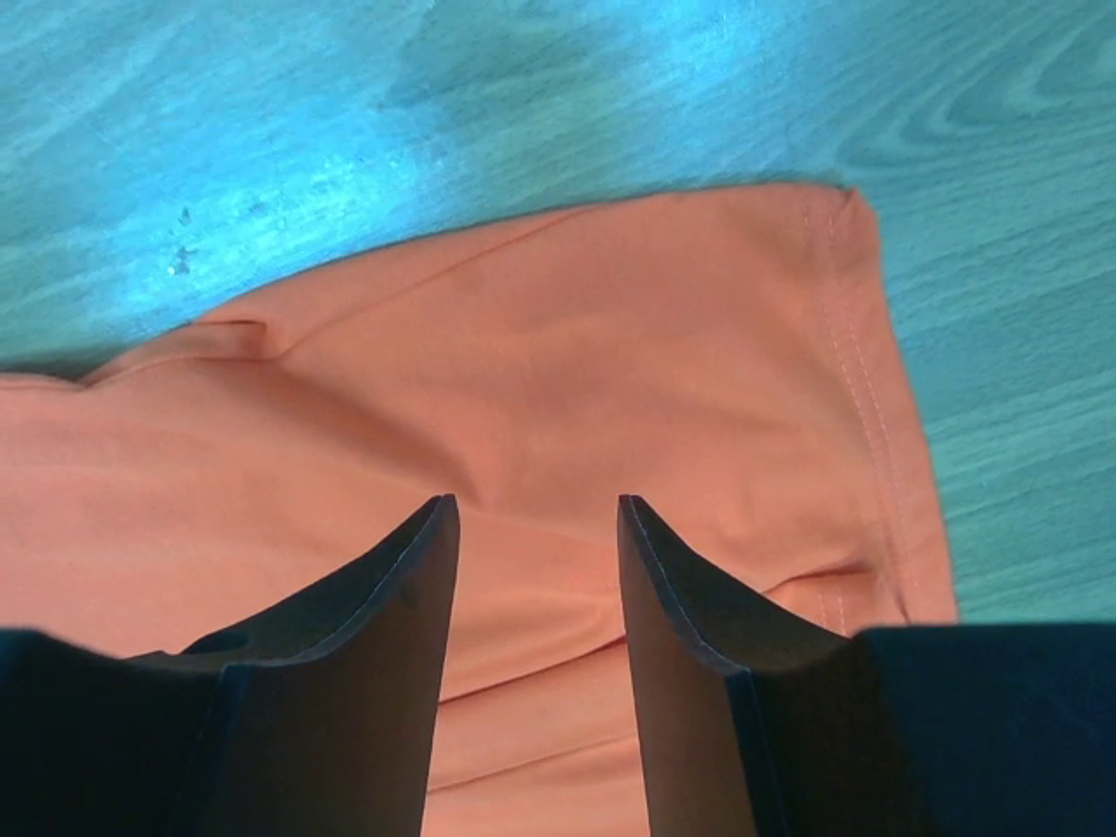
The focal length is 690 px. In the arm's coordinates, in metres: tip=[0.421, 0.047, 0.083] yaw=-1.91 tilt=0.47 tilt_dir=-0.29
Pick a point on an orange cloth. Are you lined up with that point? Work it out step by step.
Orange cloth: at (687, 353)
Going straight down, the gripper lands at: (547, 401)
Offset right in the picture ≈ 0.041 m
Offset up in the picture ≈ 0.016 m
Picture right, in the arm's axes = (cos(yaw), sin(yaw)) = (cos(-1.91), sin(-1.91)) = (-0.333, -0.943)
Picture up, in the arm's axes = (-sin(yaw), cos(yaw)) = (0.943, -0.333)
Move = offset right × picture right + offset up × picture up = 0.041 × (-0.333, -0.943) + 0.016 × (0.943, -0.333) = (0.001, -0.044) m
New position = tip + move = (0.421, 0.047) + (0.001, -0.044) = (0.422, 0.003) m
Distance to move = √(0.001² + (-0.044)²) = 0.044 m
Lined up (within 0.02 m)? 0.044 ≥ 0.02, so no
